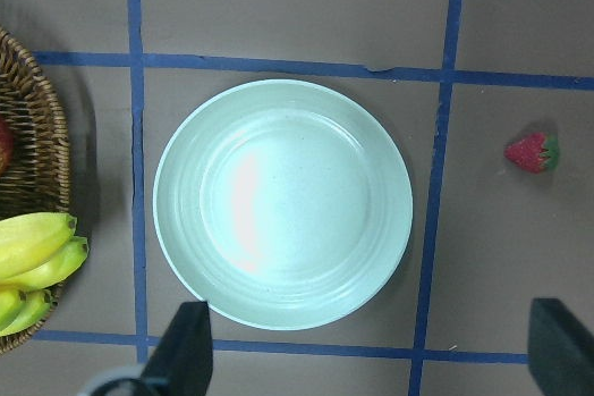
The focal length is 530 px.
To bring the basket near (0, 72) to the round pale mint-green plate near (282, 196), is the motion to the right or to the left in the image?
right

Looking at this image, is the round pale mint-green plate near (282, 196) too wide for a gripper whose fingers open to 300 millimeters? Write 1 for yes and 0 for no.
0

For moving the round pale mint-green plate near (282, 196) to the basket near (0, 72), state the direction in the image: up or down.
up

